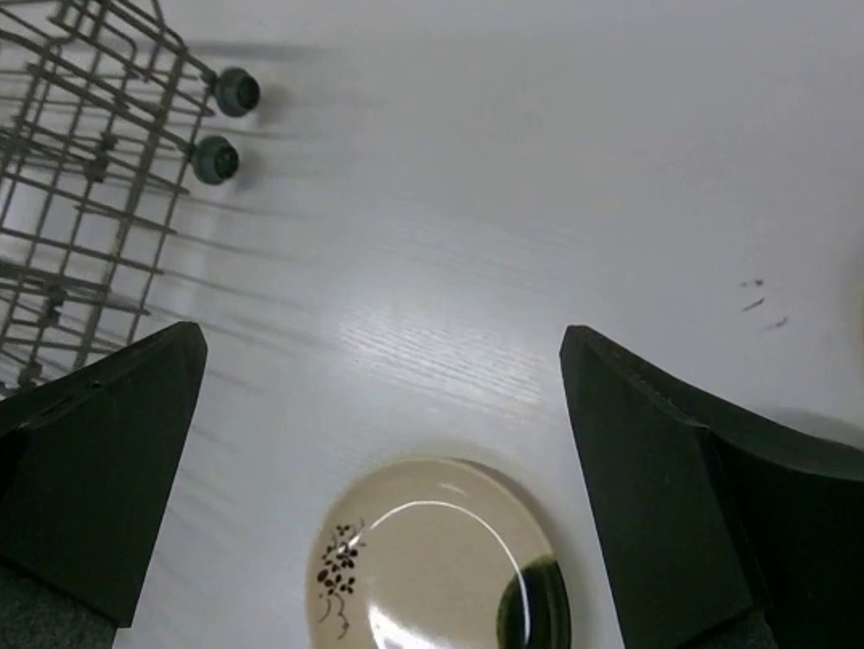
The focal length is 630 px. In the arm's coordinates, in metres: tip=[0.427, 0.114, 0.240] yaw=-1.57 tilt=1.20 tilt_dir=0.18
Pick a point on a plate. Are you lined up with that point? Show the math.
Plate: pixel (431, 559)
Where the gripper would land if lowered straight down: (566, 401)
Offset right in the picture ≈ -0.078 m
Offset up in the picture ≈ -0.084 m
Picture right, in the arm's axes = (cos(yaw), sin(yaw)) = (cos(-1.57), sin(-1.57)) = (0.001, -1.000)
Picture up, in the arm's axes = (-sin(yaw), cos(yaw)) = (1.000, 0.001)
Move = offset right × picture right + offset up × picture up = -0.078 × (0.001, -1.000) + (-0.084) × (1.000, 0.001) = (-0.084, 0.078) m
Target = tip + move = (0.427, 0.114) + (-0.084, 0.078) = (0.343, 0.192) m
Distance to move = √((-0.084)² + 0.078²) = 0.115 m
Lined up (within 0.02 m)? 0.115 ≥ 0.02, so no
